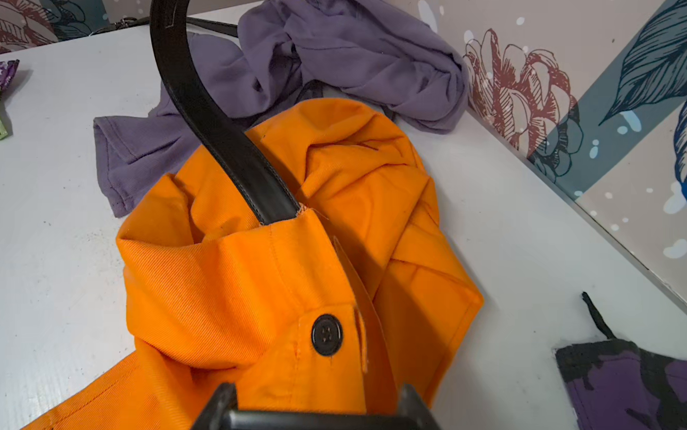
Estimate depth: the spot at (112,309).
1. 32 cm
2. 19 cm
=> 1
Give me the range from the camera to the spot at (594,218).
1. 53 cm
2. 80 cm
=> 1
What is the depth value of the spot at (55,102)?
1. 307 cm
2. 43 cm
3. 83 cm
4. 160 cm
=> 2
